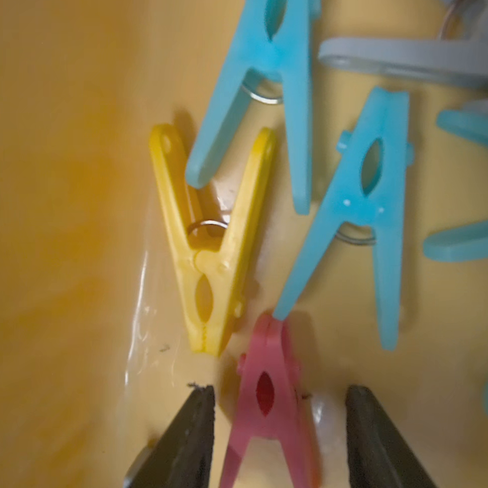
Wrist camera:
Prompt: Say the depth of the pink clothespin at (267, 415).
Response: 9.0 cm

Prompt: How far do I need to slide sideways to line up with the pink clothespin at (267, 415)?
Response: Left 0.4 cm

